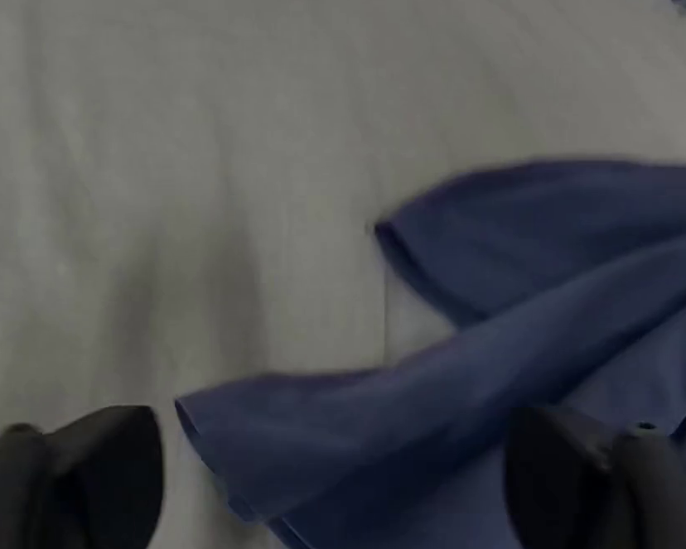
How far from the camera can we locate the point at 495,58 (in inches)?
13.74

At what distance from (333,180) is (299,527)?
155mm

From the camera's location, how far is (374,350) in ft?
0.605

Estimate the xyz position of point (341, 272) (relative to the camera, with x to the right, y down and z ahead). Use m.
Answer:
(-0.001, -0.001, 0.200)

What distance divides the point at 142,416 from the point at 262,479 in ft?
0.221

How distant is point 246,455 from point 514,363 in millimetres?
108

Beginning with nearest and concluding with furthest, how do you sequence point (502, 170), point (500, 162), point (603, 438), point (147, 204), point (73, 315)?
point (603, 438)
point (73, 315)
point (147, 204)
point (502, 170)
point (500, 162)

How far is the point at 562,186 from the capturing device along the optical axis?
0.217 m

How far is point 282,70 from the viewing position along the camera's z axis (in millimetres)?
266

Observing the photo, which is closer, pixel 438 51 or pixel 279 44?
pixel 279 44

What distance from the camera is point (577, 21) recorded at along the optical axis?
0.485 meters

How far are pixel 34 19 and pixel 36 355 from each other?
0.796 ft

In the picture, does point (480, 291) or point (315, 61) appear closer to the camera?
point (480, 291)

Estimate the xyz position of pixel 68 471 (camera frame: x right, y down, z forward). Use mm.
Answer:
(-45, 35, 67)

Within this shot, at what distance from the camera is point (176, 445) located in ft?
0.489

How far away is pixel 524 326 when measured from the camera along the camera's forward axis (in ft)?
0.620

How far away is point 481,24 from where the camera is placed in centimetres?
38.7

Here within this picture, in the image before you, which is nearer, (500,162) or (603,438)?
(603,438)

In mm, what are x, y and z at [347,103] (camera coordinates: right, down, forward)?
(3, -100, 263)

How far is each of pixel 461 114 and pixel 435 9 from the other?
0.168 meters

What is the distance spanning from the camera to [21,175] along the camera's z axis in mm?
182

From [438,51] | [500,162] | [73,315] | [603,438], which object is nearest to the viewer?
[603,438]

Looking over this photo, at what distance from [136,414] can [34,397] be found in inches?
3.18
